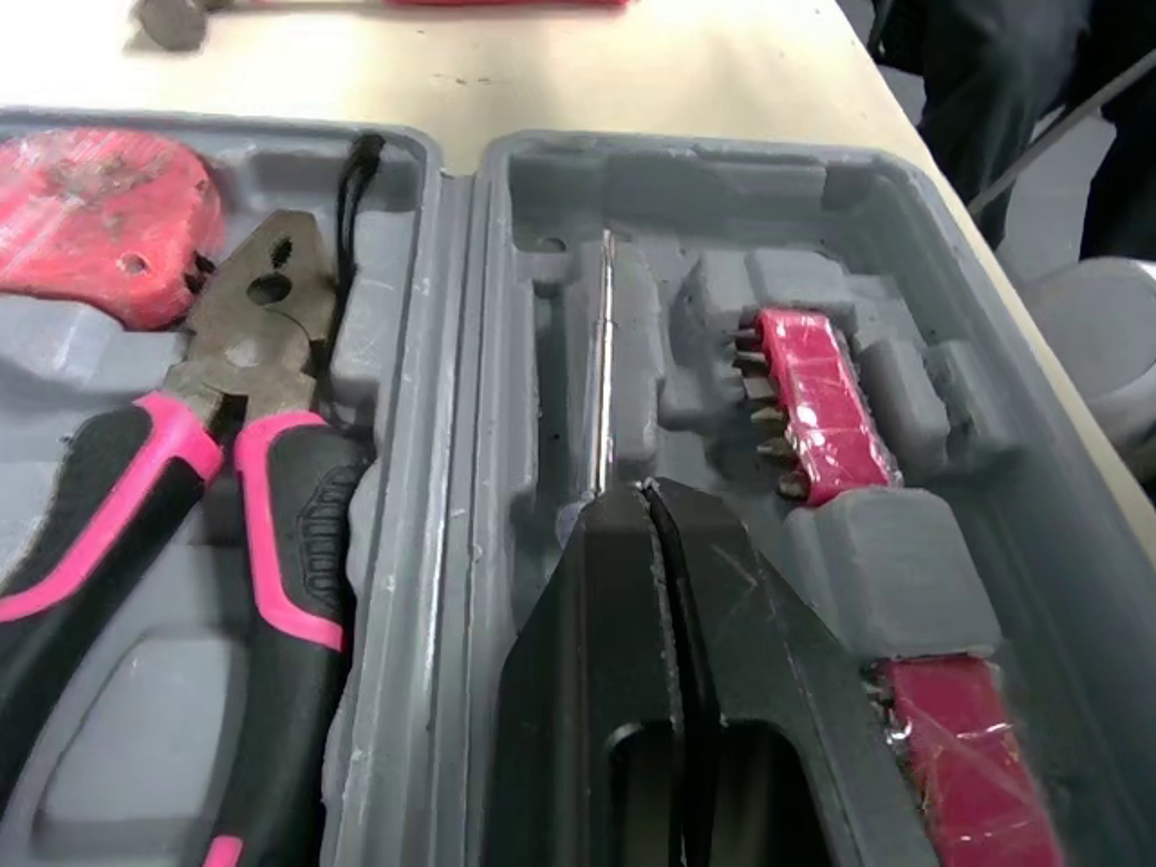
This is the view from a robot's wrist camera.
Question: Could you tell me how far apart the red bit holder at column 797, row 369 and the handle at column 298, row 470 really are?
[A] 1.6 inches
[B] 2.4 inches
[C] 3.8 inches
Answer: C

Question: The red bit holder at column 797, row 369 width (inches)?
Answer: 0.8 inches.

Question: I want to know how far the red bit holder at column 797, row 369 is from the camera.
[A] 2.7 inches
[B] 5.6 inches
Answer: B

